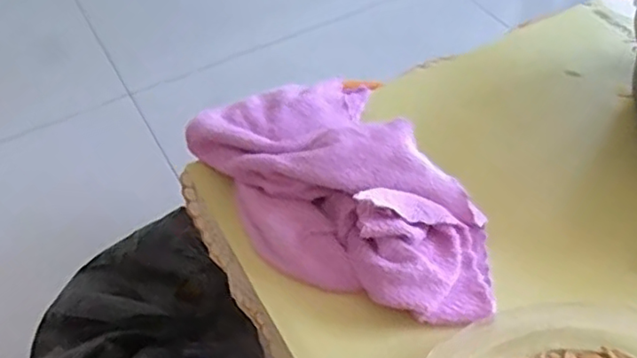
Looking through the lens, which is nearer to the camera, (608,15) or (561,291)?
(561,291)

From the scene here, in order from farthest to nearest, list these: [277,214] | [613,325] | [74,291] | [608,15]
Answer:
[74,291]
[608,15]
[277,214]
[613,325]

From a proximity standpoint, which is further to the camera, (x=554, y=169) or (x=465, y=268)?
(x=554, y=169)

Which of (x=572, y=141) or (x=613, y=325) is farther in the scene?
(x=572, y=141)

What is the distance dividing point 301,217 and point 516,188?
5.93 inches

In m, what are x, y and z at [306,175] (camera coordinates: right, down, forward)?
(-0.008, -0.003, 0.404)

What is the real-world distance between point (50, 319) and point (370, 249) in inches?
24.32

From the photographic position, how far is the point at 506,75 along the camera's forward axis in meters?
0.52

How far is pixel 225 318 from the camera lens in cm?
74.3

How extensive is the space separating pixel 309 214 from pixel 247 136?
7.3cm

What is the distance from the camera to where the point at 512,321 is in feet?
1.20

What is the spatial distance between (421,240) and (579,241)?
10.9cm

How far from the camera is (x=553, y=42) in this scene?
552 mm

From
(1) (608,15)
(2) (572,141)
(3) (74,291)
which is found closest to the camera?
(2) (572,141)

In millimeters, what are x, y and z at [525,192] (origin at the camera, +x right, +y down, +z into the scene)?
(143, 9, 435)

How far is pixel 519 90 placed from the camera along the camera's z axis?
0.50 m

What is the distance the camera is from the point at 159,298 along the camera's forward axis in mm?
785

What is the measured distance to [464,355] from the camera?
34.9cm

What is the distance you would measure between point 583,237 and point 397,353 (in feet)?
0.49

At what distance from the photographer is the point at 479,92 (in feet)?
1.62

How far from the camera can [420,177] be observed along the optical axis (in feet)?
1.31

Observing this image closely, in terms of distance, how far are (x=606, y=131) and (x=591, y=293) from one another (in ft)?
0.48

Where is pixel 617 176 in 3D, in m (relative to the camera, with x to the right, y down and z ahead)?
(0.211, -0.002, 0.447)
